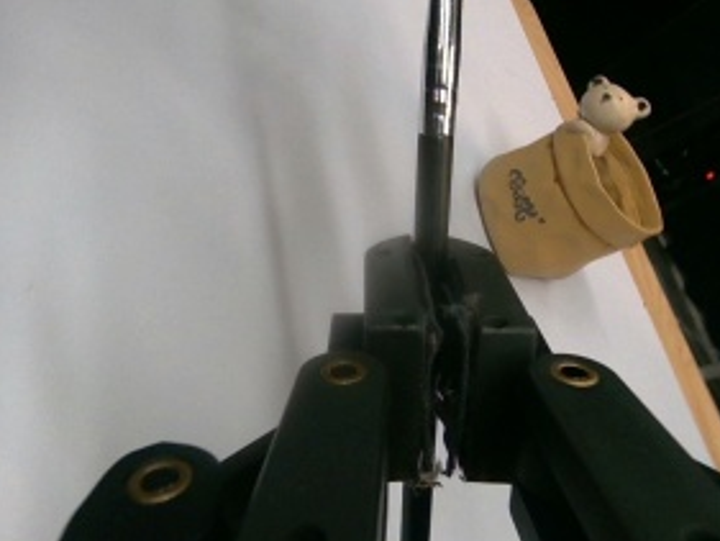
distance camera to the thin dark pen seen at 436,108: 3.7 inches
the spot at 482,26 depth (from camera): 18.2 inches
